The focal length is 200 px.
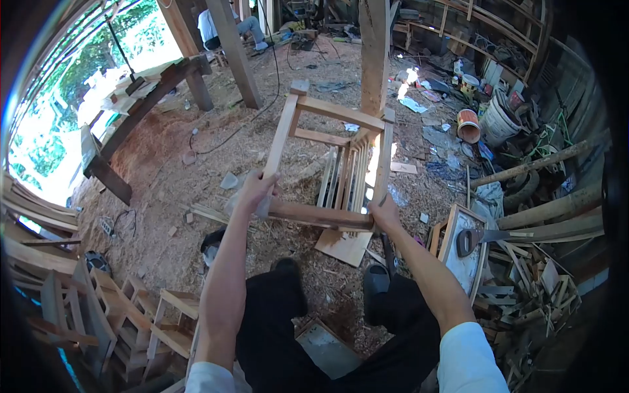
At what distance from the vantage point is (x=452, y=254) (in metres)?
0.563

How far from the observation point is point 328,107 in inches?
21.31

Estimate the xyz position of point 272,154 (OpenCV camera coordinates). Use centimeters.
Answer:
(-9.4, -10.5, 49.5)

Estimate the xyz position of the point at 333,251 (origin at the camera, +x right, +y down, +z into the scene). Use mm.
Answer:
(98, 222, 802)

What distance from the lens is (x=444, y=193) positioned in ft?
3.021

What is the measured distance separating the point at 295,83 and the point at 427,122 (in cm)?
111.1

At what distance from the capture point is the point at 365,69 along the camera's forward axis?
2.207 ft

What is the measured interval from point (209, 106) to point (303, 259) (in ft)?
4.154

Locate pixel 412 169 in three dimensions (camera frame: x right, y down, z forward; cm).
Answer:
(56.0, -15.3, 99.9)

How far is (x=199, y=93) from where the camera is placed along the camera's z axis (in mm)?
1186

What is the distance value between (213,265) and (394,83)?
1841 mm

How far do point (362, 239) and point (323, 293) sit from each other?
275 mm

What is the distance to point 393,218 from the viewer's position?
44.2 centimetres

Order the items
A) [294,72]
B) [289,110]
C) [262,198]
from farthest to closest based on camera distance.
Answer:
[294,72] > [289,110] > [262,198]

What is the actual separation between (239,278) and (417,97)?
5.626 feet

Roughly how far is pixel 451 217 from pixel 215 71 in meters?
2.653

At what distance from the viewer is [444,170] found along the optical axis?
97.7cm

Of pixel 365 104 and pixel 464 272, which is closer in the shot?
pixel 464 272

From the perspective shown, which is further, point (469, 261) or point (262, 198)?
point (469, 261)

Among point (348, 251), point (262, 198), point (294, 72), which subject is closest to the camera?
point (262, 198)

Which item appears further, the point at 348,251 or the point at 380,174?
the point at 348,251

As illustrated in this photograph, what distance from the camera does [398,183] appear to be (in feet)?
3.170

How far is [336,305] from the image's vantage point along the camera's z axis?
2.314 ft
